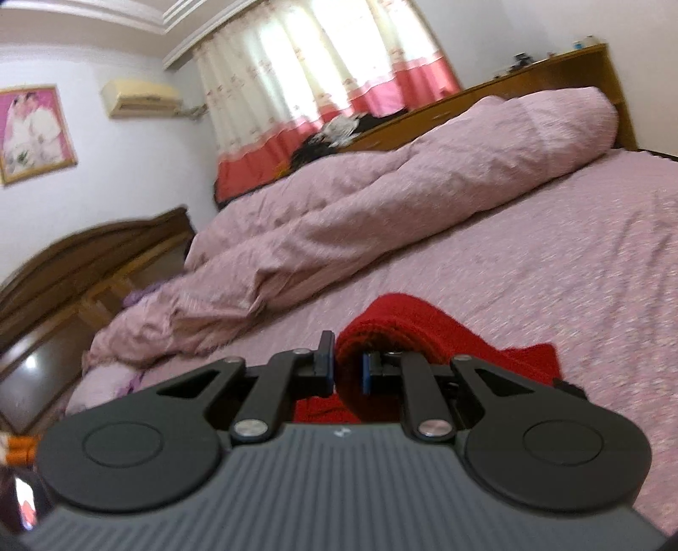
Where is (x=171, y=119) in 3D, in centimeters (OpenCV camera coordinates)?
(-152.7, -126.2, 229.6)

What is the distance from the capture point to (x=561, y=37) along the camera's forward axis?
1315 millimetres

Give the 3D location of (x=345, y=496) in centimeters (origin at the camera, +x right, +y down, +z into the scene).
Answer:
(0.0, 3.7, 4.0)

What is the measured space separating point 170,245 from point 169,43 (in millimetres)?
1987

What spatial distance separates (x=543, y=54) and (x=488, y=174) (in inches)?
84.42

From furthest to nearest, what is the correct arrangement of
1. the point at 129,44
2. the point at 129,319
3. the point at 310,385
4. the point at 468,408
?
1. the point at 129,44
2. the point at 129,319
3. the point at 310,385
4. the point at 468,408

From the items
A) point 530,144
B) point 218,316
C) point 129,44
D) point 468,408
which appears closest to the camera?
point 468,408

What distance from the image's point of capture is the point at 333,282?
2.392 feet

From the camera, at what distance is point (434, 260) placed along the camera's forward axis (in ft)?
1.924

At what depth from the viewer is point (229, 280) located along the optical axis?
771mm

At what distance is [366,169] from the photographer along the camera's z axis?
44.14 inches

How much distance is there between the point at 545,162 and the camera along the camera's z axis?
566 millimetres

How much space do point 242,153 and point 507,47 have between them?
2.469 metres

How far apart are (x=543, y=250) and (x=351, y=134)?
2.137 m

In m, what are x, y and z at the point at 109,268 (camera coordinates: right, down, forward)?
(-1.246, 0.037, 1.345)

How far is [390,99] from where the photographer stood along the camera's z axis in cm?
230.8

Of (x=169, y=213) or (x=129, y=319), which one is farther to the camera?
(x=169, y=213)

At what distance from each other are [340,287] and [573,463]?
0.657 metres

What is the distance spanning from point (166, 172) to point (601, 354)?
2587mm

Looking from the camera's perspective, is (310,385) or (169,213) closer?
(310,385)

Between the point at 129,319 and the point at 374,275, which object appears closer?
the point at 374,275

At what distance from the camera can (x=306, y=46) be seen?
227.0 centimetres

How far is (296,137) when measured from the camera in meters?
2.558
